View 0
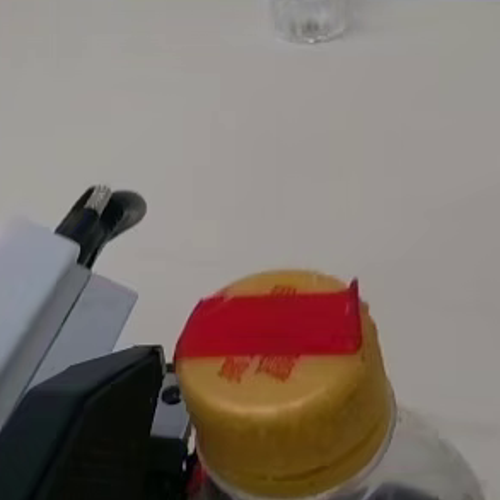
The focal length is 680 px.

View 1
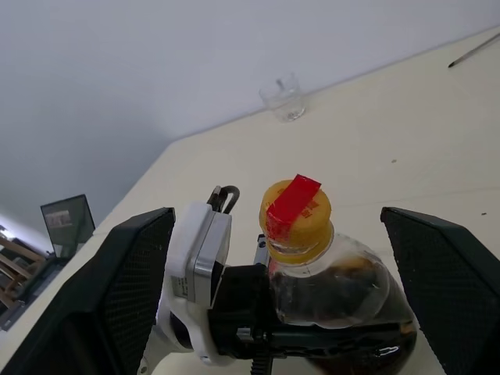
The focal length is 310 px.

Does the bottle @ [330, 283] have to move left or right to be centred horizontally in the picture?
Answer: left
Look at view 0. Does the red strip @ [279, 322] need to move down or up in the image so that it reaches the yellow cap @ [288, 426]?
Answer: down
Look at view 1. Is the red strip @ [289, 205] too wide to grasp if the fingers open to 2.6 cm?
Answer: no
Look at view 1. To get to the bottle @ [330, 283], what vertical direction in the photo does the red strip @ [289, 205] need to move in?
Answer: down
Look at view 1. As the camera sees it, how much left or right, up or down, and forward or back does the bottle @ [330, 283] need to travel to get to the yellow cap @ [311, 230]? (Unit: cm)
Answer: left 1.3 cm; up 2.5 cm; back 1.9 cm
